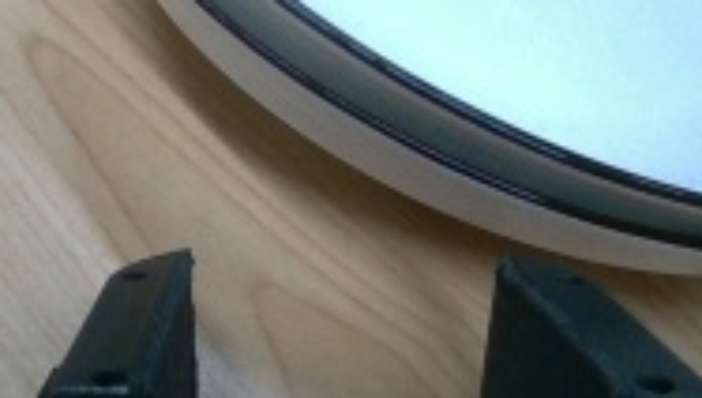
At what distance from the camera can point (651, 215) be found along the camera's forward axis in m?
0.103

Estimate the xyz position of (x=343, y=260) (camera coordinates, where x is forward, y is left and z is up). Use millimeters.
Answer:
(130, 2, -10)

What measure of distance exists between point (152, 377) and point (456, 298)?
0.072 m

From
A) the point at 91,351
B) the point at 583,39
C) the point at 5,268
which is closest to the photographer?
the point at 91,351

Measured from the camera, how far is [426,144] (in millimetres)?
103

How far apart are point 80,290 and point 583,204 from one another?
68 mm

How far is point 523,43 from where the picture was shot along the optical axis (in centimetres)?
16.1

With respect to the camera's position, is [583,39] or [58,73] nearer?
[58,73]

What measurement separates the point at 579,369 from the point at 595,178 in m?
0.028

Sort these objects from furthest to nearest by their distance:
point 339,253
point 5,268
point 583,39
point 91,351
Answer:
point 583,39, point 339,253, point 5,268, point 91,351

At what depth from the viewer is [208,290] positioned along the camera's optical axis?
0.389 feet

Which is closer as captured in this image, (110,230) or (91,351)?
(91,351)

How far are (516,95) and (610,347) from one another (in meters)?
0.079

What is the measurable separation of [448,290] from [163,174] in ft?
0.162

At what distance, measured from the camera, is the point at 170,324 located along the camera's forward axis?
7.9cm

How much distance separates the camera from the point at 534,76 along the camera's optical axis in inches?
6.13

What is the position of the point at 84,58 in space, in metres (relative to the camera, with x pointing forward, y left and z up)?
(0.139, 0.046, 0.024)

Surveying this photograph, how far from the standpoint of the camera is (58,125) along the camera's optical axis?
128 mm

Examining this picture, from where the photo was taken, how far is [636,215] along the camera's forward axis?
10.4 centimetres

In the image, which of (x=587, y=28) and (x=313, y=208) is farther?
(x=587, y=28)

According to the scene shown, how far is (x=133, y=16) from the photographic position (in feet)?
0.487

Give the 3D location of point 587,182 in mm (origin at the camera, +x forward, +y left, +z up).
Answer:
(99, -27, 2)

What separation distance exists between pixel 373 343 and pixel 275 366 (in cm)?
1.6
